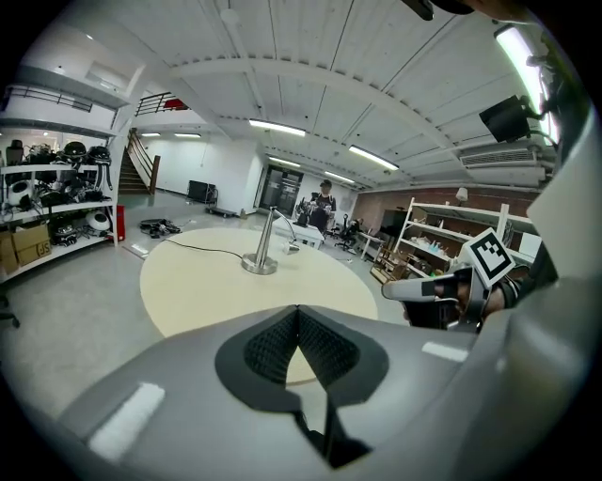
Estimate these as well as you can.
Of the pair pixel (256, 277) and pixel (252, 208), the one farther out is pixel (252, 208).
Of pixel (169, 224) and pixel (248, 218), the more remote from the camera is pixel (248, 218).
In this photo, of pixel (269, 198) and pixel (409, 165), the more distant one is pixel (269, 198).
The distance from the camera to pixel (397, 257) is 2.8 m.
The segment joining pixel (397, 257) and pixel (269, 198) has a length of 4.7 m.
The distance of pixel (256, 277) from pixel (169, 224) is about 3.0 m.
